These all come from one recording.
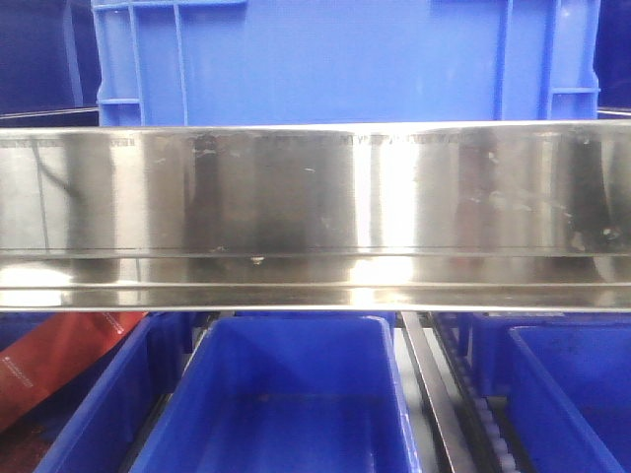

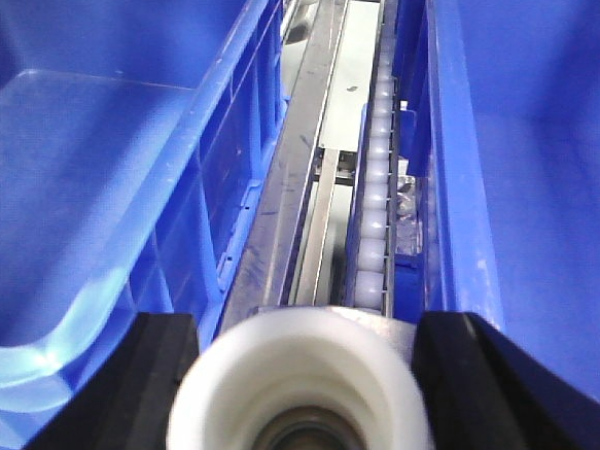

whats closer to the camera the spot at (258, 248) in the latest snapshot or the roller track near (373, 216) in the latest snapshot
The spot at (258, 248) in the latest snapshot.
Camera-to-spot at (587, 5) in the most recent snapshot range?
42.8 cm.
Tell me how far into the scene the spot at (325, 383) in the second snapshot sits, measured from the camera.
9.8 cm.
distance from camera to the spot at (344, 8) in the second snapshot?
73.7 cm.
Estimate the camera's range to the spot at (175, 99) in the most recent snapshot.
55.6 cm.
